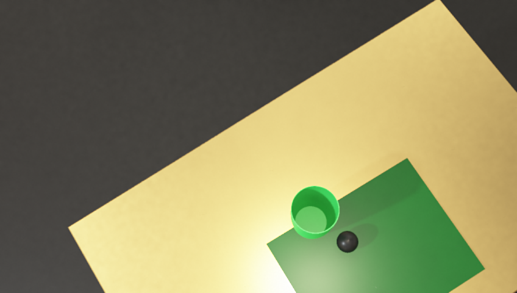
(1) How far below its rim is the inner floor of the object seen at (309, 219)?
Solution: 12 cm
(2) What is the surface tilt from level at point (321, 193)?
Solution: 88 deg
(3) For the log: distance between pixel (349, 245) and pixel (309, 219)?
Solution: 9 cm
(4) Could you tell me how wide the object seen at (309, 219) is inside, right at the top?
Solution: 8 cm
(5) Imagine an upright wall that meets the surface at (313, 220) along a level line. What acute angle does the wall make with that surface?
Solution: 90 deg
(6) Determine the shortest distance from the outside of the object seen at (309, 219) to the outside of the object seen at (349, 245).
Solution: 2 cm
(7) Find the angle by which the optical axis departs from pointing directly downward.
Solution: 17 deg
